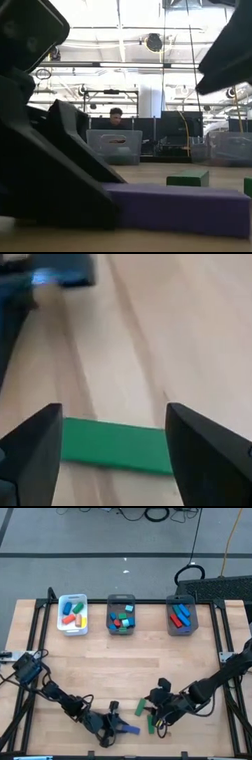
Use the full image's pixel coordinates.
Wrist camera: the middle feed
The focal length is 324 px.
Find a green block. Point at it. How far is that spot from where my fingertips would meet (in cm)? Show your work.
Where the fingertips would meet: pixel (114, 414), depth ≈ 10.9 cm
Green block: pixel (117, 447), depth ≈ 18.1 cm
Ahead = object depth − fingertip depth = 18.1 − 10.9 = 7.2 cm
Right of the fingertips ≈ 0.9 cm
Down from the fingertips ≈ 3.1 cm
Distance = √(ahead² + right² + down²) = √(7.2² + 0.9² + 3.1²) = 7.9 cm
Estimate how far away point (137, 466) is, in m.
0.17
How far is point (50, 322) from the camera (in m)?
0.25
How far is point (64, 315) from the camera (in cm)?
24.7
